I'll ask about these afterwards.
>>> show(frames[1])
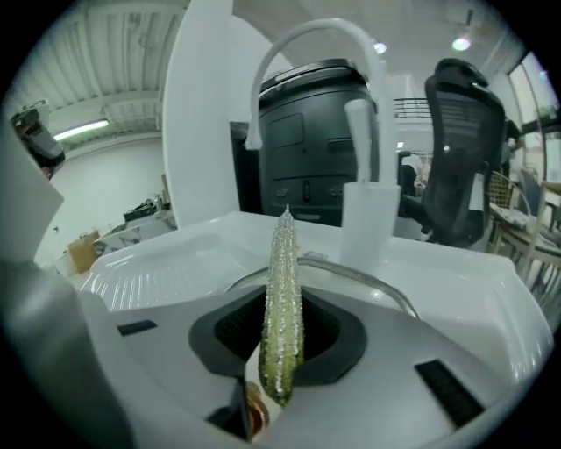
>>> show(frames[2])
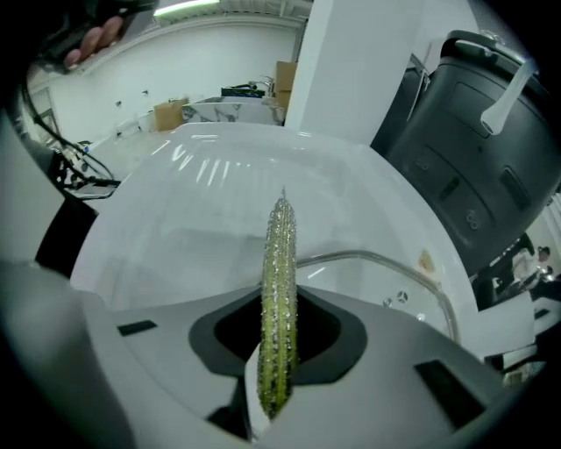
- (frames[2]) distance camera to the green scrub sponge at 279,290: 7.6 centimetres.
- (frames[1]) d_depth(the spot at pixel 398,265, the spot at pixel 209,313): 7.8 centimetres.
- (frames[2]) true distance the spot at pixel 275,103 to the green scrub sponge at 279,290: 73.3 centimetres.
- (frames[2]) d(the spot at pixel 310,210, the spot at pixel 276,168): 11.1 centimetres.
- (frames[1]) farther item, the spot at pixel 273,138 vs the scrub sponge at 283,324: The spot at pixel 273,138.
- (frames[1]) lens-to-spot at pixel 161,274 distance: 24.5 centimetres.
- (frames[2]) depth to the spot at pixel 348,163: 25.9 centimetres.
